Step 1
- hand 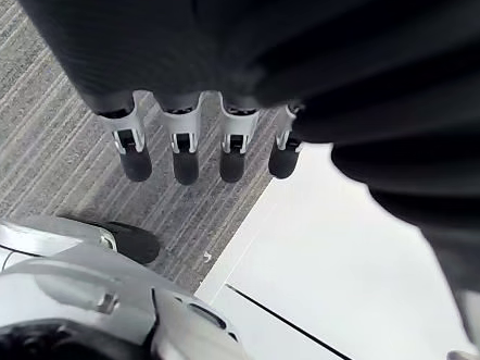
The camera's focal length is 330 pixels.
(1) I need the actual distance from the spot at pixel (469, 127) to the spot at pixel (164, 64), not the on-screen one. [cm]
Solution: About 7.2 cm.
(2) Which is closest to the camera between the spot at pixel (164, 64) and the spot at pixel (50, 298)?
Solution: The spot at pixel (164, 64).
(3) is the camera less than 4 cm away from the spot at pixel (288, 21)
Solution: No.
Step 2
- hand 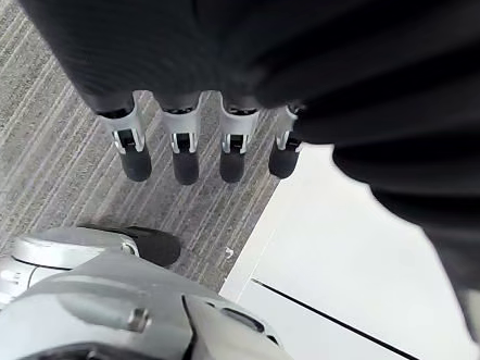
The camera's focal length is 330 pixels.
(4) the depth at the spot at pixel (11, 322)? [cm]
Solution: About 11.0 cm.
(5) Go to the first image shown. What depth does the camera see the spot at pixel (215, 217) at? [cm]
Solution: About 64.9 cm.
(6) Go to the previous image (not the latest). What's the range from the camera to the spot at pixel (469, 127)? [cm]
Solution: About 7.1 cm.
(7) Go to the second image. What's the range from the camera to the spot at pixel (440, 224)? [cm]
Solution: About 7.4 cm.
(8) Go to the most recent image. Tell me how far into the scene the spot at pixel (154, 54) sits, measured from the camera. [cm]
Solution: About 8.0 cm.
